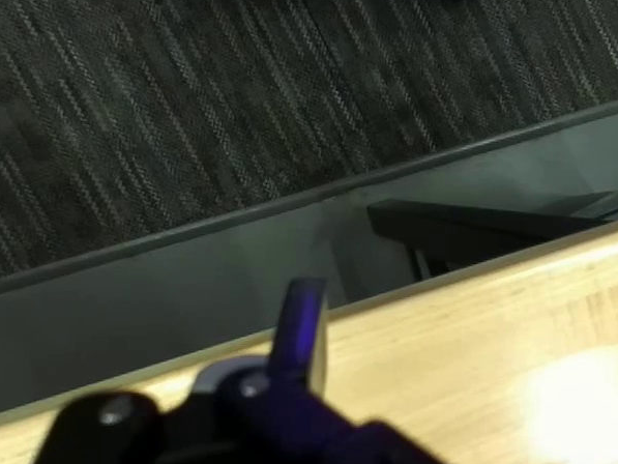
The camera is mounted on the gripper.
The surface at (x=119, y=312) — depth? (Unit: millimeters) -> 1330 millimeters.
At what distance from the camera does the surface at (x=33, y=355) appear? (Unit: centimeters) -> 132.6 centimeters.
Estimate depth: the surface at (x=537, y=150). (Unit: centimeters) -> 134.7 centimeters.
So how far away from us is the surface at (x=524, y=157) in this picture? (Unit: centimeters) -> 134.7 centimeters.
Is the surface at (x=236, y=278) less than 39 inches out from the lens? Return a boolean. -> False
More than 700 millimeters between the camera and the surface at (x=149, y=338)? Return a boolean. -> True
